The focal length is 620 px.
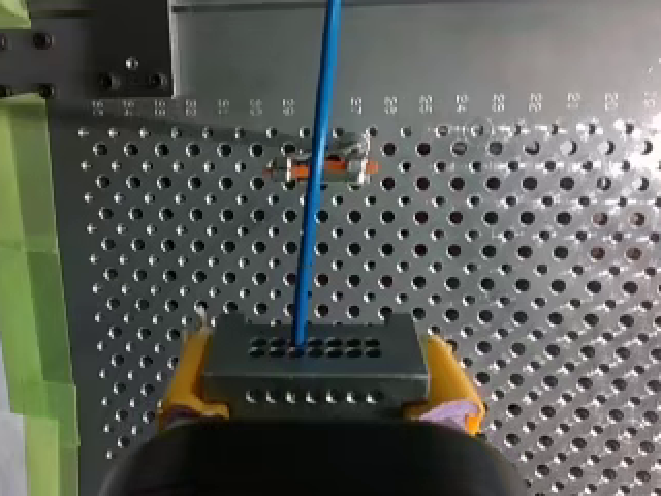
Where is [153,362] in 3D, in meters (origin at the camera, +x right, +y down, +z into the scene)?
(-0.119, 0.077, 0.413)

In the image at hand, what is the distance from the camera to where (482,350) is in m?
0.391

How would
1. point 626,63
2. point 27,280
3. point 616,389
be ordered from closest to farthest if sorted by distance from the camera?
point 626,63
point 616,389
point 27,280

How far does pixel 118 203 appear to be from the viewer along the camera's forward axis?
39.3 centimetres

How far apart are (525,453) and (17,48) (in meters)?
0.406

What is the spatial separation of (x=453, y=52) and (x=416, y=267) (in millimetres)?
125

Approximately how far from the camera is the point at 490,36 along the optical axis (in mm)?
351

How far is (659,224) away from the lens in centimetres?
36.2

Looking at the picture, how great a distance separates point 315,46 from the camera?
14.24 inches

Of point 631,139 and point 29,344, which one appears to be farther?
point 29,344

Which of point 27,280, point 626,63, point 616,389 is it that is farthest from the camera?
point 27,280

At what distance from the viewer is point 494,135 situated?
1.185ft

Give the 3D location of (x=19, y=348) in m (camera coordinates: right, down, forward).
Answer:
(-0.215, 0.069, 0.422)

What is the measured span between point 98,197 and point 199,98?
0.303 ft

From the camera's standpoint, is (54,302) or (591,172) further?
(54,302)

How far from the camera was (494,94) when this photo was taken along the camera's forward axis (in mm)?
357

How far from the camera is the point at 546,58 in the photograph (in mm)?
350

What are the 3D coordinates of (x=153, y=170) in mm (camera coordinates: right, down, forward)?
(-110, -48, 386)

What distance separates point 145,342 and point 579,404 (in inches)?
11.00

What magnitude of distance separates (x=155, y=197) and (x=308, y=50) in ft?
0.427

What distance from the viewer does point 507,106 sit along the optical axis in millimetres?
358

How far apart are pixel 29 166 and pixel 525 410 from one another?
13.78 inches

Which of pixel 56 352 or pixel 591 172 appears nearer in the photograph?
pixel 591 172
